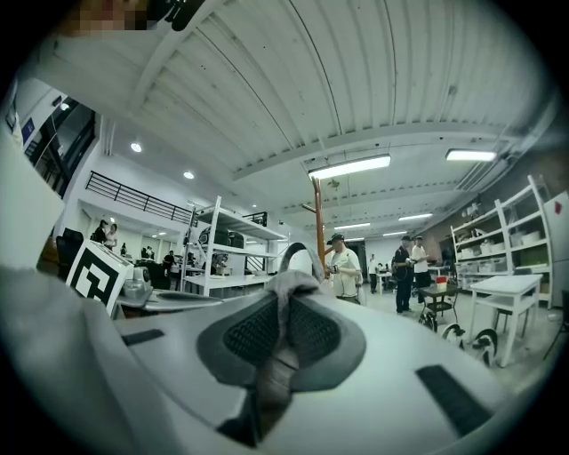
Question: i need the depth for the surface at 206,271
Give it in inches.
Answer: Somewhere near 46.3 in.

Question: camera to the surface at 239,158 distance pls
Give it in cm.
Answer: The camera is 199.7 cm from the surface at 239,158.

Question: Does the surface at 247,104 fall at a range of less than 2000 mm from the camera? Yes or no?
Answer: yes

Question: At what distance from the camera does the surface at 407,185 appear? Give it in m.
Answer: About 2.373 m.

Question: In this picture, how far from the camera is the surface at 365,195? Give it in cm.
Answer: It's 291.7 cm away.

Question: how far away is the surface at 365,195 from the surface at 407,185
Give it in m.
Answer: Best guess: 1.037 m.

